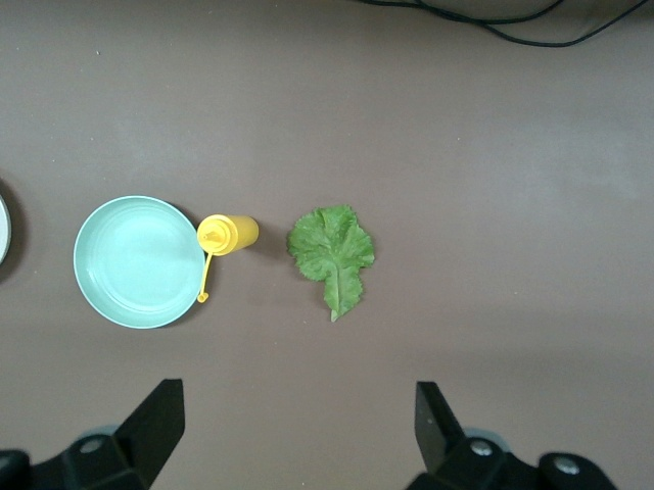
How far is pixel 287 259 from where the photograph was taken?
0.597 meters

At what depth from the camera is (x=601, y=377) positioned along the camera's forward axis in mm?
595

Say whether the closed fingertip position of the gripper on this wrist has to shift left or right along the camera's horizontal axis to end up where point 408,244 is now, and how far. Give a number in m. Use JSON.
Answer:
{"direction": "right", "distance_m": 0.127}

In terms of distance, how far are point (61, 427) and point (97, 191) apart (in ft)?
1.277

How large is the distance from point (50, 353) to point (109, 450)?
2.165ft

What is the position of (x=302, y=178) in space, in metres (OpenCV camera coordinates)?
(-0.039, -0.101, 0.584)

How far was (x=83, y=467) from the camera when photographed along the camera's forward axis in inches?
3.84

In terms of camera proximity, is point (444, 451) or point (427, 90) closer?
point (444, 451)

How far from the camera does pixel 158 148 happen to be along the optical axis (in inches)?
23.16

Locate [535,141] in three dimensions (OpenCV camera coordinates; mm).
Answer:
(298, -152, 566)

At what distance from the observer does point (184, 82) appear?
0.577 metres

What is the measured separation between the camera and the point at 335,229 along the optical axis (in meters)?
0.578

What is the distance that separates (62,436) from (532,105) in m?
0.891

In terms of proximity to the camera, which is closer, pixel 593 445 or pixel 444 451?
pixel 444 451

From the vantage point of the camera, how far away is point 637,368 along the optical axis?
0.592m

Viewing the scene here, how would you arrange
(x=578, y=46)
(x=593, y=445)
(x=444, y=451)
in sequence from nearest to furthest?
(x=444, y=451) → (x=578, y=46) → (x=593, y=445)

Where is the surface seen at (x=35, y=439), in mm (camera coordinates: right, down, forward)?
(-481, 316, 641)

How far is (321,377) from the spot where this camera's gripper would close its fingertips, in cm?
47.0

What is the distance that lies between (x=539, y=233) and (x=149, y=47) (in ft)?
2.078

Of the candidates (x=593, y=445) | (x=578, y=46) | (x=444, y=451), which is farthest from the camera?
(x=593, y=445)

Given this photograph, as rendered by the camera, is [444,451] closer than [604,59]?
Yes

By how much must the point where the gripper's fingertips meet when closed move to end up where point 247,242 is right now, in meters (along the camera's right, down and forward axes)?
(-0.101, -0.065, 0.377)

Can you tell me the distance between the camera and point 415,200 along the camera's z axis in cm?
58.1

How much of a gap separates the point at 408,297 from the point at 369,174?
0.634ft

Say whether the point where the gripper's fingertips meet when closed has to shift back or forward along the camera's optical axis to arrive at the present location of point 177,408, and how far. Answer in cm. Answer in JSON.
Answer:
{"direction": "back", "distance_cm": 1.9}

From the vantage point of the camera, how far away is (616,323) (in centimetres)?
58.7

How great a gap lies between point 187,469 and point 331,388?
0.274m
